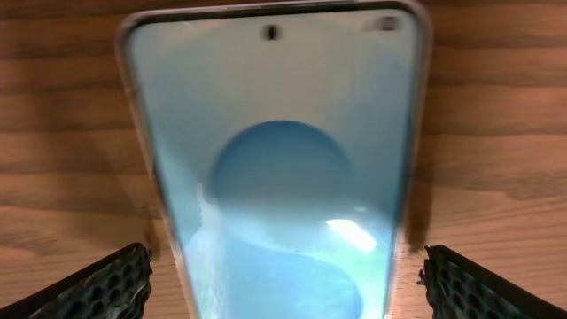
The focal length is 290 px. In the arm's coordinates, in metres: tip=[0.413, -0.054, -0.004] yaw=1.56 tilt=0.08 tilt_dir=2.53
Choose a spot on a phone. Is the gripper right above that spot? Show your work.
Phone: pixel (275, 87)
Where the gripper would land: (282, 257)
Offset right in the picture ~ -0.003 m
Offset up in the picture ~ 0.056 m
Picture right, in the arm's axes = (cos(yaw), sin(yaw)) = (cos(1.56), sin(1.56)) = (0.011, 1.000)
Picture up, in the arm's axes = (-sin(yaw), cos(yaw)) = (-1.000, 0.011)
Move = offset right * picture right + offset up * picture up = -0.003 * (0.011, 1.000) + 0.056 * (-1.000, 0.011) = (-0.056, -0.002) m
New position = tip + move = (0.413, -0.054) + (-0.056, -0.002) = (0.357, -0.056) m
Length of the move = sqrt((-0.056)**2 + (-0.002)**2) = 0.056 m
Lined up (within 0.02 m)? 0.056 >= 0.02, so no
